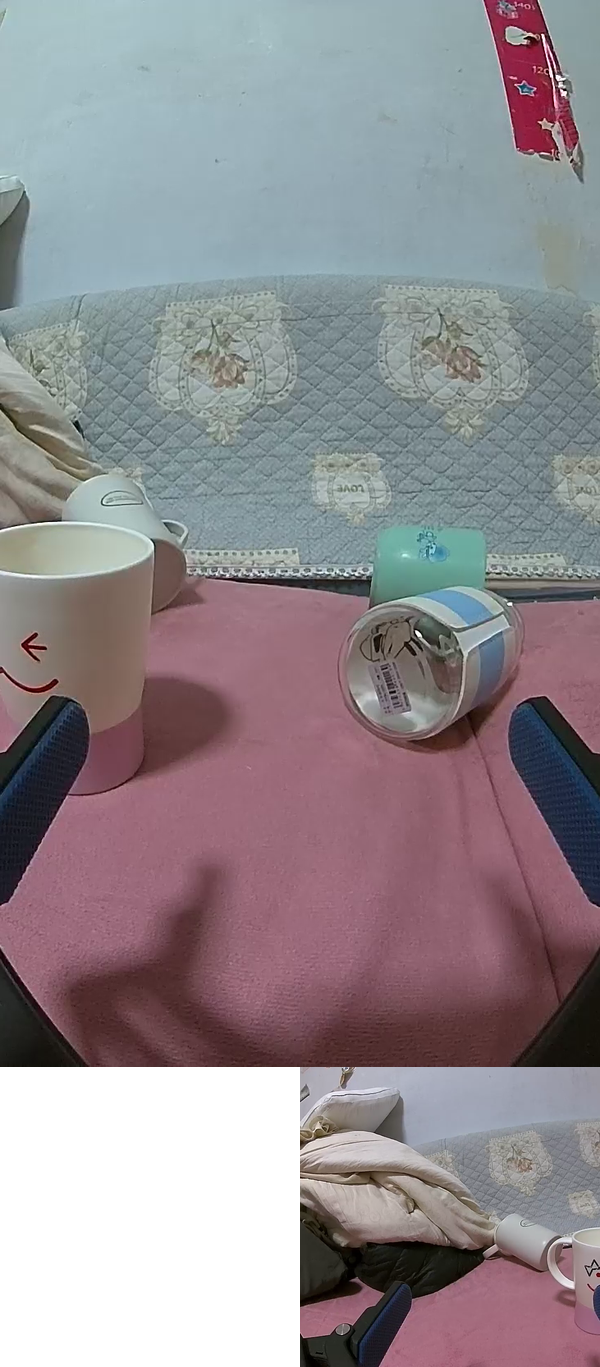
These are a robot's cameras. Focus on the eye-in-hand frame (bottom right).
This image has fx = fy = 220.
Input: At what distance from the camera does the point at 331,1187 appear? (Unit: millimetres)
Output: 361
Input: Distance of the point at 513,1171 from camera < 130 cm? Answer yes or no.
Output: yes
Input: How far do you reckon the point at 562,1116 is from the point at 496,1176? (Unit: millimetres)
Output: 345
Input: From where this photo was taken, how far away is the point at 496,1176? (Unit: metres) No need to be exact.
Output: 0.63
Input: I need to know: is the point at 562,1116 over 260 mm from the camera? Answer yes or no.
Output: yes
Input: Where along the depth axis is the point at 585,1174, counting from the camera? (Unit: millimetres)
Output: 537
